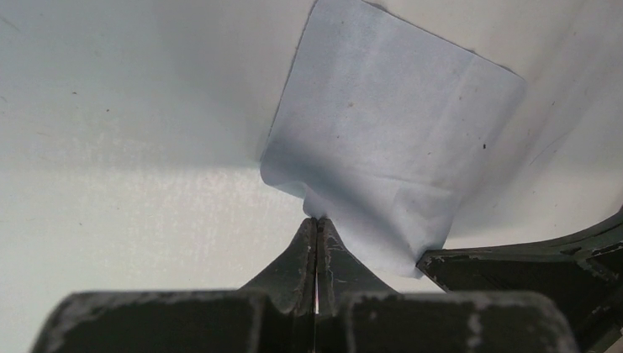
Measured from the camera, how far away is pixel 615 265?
0.534 ft

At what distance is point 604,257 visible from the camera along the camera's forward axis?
164 mm

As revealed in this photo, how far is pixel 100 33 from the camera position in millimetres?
118

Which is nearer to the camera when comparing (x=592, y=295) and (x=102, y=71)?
(x=102, y=71)

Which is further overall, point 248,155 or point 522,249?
point 522,249

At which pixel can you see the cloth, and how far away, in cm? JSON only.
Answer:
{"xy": [392, 148], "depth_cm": 18.8}

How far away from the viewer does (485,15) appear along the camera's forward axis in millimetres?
168

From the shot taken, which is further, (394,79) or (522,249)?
(522,249)

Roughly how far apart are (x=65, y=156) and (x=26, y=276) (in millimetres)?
59

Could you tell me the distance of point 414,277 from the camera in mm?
245

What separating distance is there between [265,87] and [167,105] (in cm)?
3.8

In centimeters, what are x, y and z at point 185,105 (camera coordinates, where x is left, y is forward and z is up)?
(4.8, 13.9, 2.7)

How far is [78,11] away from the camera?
0.11m

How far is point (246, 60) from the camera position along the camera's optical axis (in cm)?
13.9

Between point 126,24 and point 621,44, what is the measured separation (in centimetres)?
26.8

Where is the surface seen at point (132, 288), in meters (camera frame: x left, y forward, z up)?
(0.085, 0.172, -0.053)

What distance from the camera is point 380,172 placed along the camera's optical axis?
19.3 cm

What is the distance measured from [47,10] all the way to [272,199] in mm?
108
